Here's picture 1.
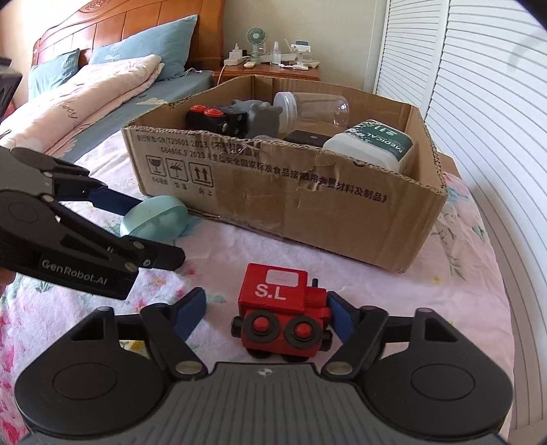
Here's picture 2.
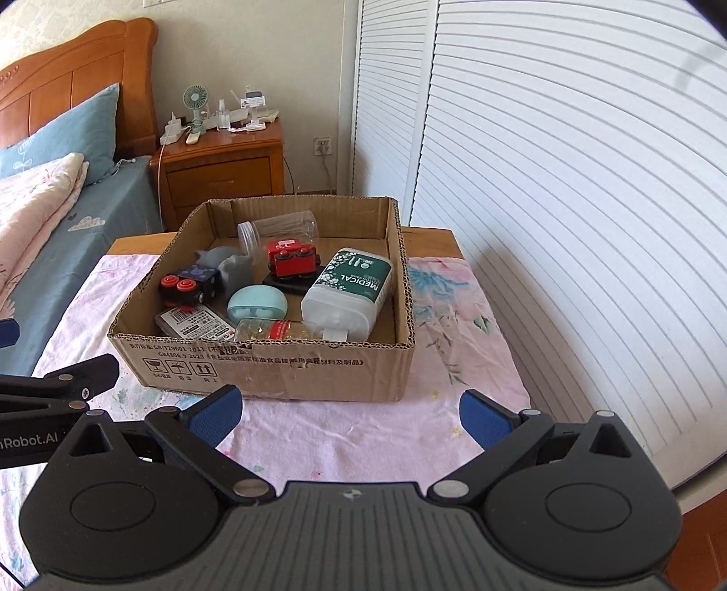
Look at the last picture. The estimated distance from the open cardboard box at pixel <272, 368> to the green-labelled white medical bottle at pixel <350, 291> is ten centimetres.
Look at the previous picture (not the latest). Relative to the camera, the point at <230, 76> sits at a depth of ninety-six centimetres.
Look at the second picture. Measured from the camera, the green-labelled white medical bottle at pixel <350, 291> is twenty-nine centimetres away.
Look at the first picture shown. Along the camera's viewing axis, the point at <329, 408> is four centimetres out.
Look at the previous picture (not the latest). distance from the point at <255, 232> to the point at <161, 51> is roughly one hundred eighteen centimetres
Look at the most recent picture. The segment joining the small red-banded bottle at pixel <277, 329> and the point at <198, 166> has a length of one hundred centimetres.
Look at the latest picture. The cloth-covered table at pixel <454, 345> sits thirty-three centimetres from the camera.
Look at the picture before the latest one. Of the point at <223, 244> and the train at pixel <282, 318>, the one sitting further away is the point at <223, 244>.
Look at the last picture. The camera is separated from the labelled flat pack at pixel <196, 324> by thirty centimetres.
